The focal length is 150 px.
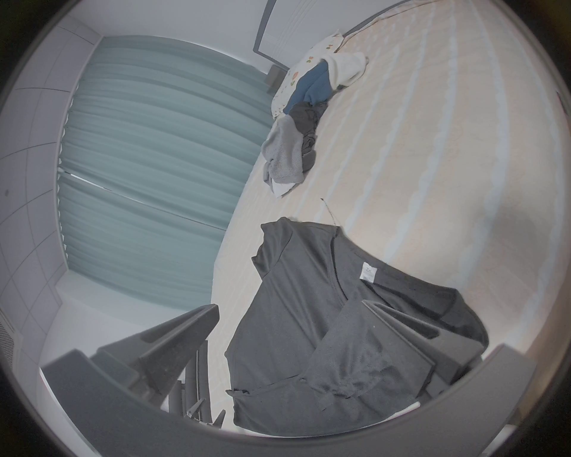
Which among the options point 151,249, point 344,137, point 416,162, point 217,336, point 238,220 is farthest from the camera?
point 151,249

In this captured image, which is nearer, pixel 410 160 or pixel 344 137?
pixel 410 160

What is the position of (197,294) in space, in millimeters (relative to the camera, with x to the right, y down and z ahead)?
(-1317, 983, 2002)

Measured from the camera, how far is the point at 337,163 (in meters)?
0.282

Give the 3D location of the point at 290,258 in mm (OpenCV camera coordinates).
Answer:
(10, 61, 312)

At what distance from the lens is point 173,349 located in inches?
1.79

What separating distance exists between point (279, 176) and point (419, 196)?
1.000 ft

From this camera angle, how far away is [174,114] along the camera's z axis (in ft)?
3.316

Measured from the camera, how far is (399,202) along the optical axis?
157mm

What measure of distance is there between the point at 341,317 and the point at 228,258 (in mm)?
857

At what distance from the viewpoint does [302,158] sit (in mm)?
353

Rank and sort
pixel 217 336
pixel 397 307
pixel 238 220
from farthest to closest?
pixel 238 220 > pixel 217 336 > pixel 397 307

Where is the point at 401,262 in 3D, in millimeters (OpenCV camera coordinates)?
(124, 36, 137)

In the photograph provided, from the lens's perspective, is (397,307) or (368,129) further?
(368,129)

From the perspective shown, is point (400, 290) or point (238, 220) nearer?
point (400, 290)

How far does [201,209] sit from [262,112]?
1.185 m

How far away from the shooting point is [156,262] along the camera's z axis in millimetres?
1567

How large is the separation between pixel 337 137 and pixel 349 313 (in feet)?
1.104

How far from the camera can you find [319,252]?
0.821ft

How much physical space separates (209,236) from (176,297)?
121.5cm

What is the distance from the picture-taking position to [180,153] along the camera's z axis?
3.938 ft

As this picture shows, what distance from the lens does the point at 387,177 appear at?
179 millimetres

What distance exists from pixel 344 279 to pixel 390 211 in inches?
4.13
